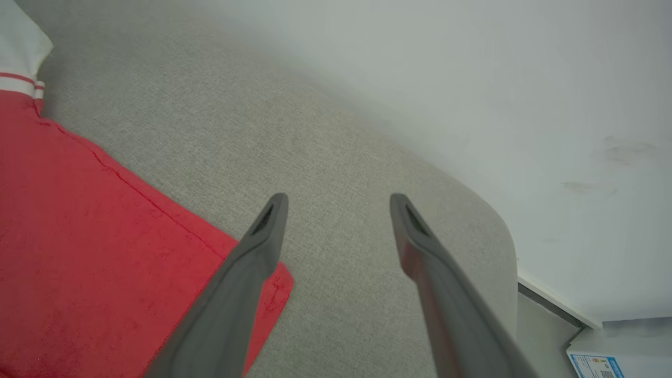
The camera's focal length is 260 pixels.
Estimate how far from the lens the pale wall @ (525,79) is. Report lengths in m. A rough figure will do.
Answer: About 0.38 m
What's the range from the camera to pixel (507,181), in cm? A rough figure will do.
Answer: About 51 cm
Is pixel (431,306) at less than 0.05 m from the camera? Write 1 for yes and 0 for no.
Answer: 0
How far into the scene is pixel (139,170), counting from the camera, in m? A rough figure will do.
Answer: About 0.23 m
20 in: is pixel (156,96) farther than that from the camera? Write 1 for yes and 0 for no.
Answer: 0
